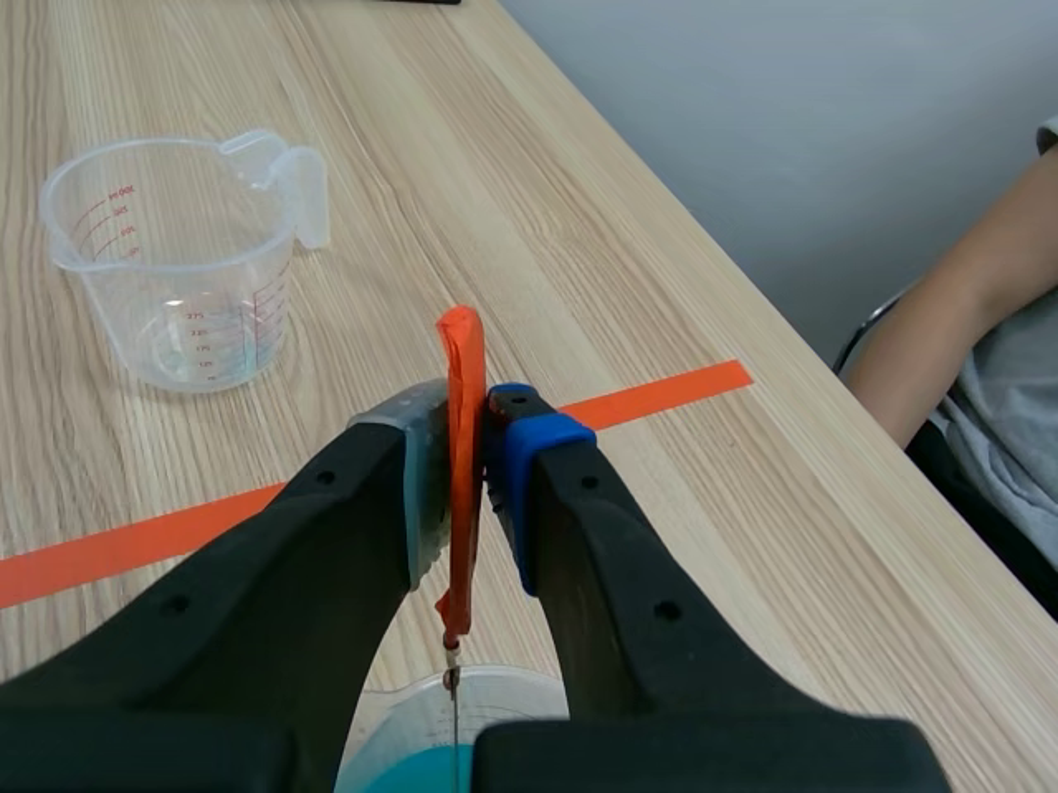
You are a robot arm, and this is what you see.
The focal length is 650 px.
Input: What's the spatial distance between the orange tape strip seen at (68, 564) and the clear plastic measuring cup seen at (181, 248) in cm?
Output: 15.5 centimeters
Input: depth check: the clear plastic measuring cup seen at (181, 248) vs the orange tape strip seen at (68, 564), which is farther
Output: the clear plastic measuring cup
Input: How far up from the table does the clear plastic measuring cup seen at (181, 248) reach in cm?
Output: 9.1 centimeters
